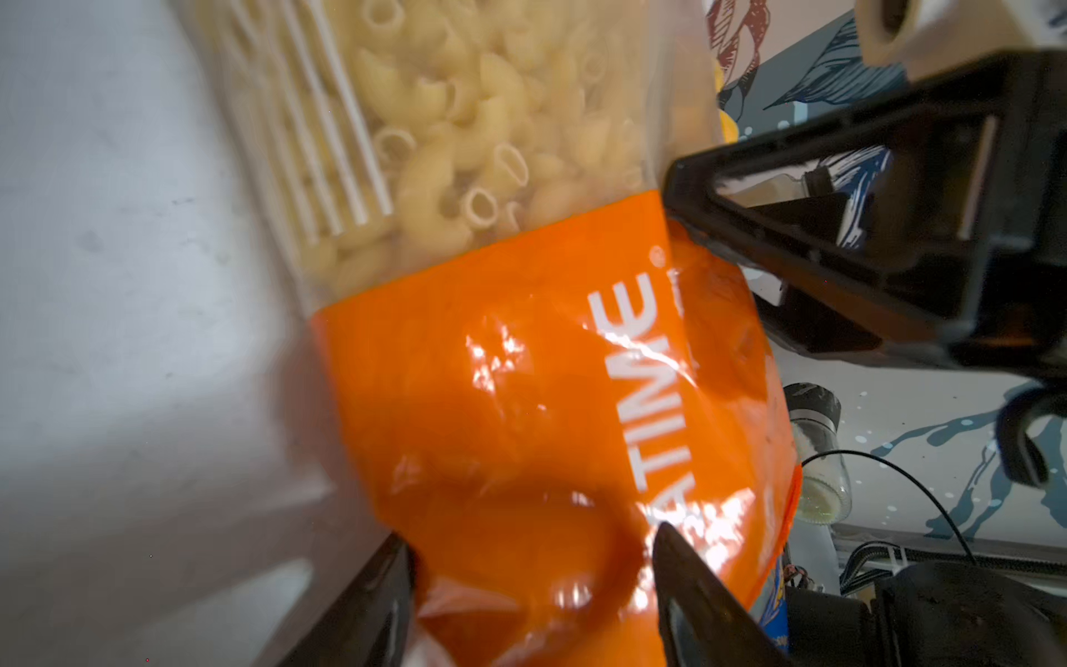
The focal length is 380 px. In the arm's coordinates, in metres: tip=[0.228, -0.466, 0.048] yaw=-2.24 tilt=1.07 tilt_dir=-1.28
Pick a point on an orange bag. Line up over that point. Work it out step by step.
Orange bag: at (561, 401)
Where the gripper would land: (528, 542)
Error right in the picture ≈ -0.003 m
Error up in the picture ≈ 0.031 m
Picture right, in the arm's axes = (cos(yaw), sin(yaw)) = (cos(-2.24), sin(-2.24)) = (-0.620, -0.784)
Picture up, in the arm's axes = (-sin(yaw), cos(yaw)) = (0.784, -0.620)
Move = error right * picture right + error up * picture up = -0.003 * (-0.620, -0.784) + 0.031 * (0.784, -0.620) = (0.026, -0.017) m
Target = tip + move = (0.228, -0.466) + (0.026, -0.017) = (0.254, -0.483) m
Distance to move = sqrt(0.026^2 + (-0.017)^2) = 0.031 m
Lined up already (within 0.02 m)? 0.031 >= 0.02, so no
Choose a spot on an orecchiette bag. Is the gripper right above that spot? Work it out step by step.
Orecchiette bag: at (546, 353)
Where the gripper would land: (528, 542)
Error right in the picture ≈ -0.009 m, after correcting for the viewing angle (in raw pixels, the point is right of the landing spot)
Error up in the picture ≈ 0.042 m
Picture right, in the arm's axes = (cos(yaw), sin(yaw)) = (cos(-2.24), sin(-2.24)) = (-0.620, -0.784)
Picture up, in the arm's axes = (-sin(yaw), cos(yaw)) = (0.784, -0.620)
Move = error right * picture right + error up * picture up = -0.009 * (-0.620, -0.784) + 0.042 * (0.784, -0.620) = (0.039, -0.019) m
Target = tip + move = (0.228, -0.466) + (0.039, -0.019) = (0.267, -0.485) m
Distance to move = sqrt(0.039^2 + (-0.019)^2) = 0.043 m
Lined up (within 0.02 m)? 0.043 >= 0.02, so no
